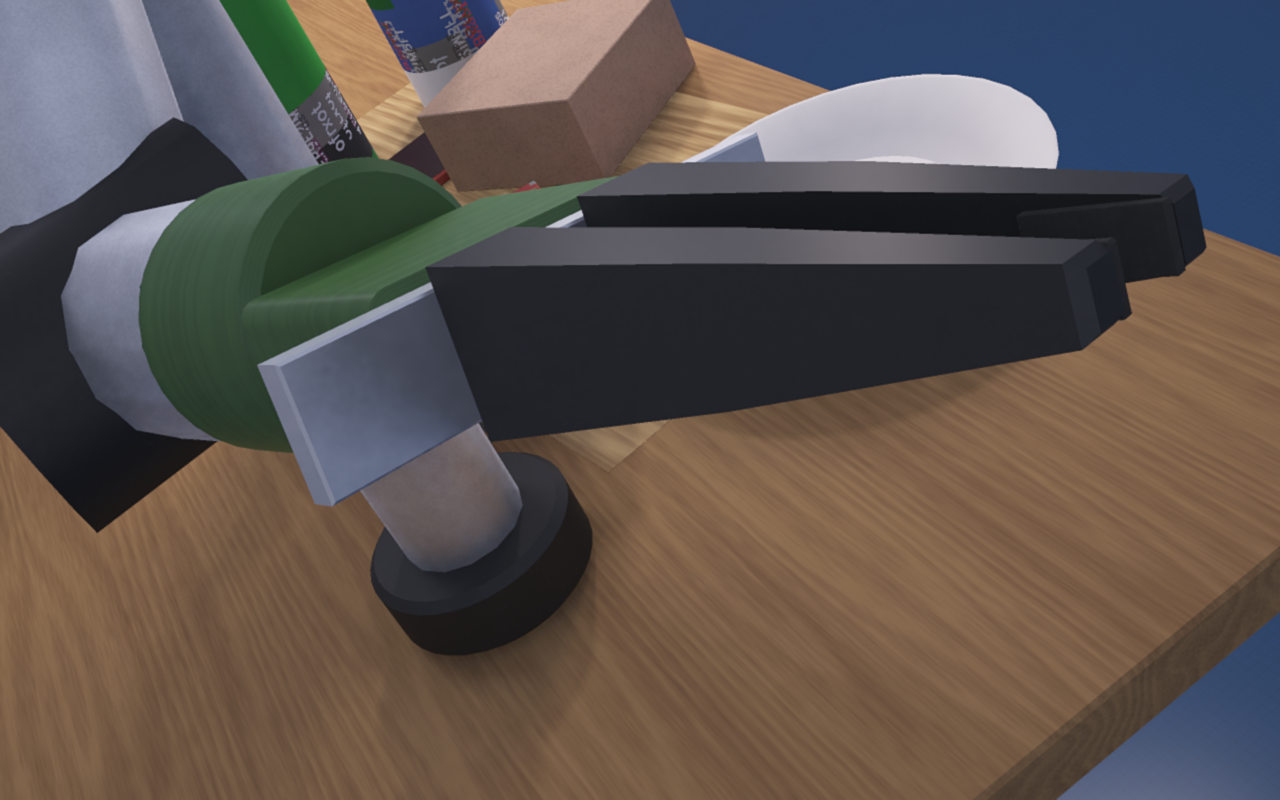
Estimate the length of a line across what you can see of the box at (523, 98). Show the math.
Actual size: about 18.3 cm
Edges: (417, 116), (689, 72)
Size in pixels = sqrt((689 - 417)^2 + (116 - 72)^2) = 276 px
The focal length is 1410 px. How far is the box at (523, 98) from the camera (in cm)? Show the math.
Depth = focal length * actual size / size in pixels = 1410 * 18.3 / 276 = 93.5 cm
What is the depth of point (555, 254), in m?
0.199
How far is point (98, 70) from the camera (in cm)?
35.7
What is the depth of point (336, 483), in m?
0.202
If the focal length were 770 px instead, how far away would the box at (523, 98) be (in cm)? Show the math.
Depth = focal length * actual size / size in pixels = 770 * 18.3 / 276 = 51.1 cm
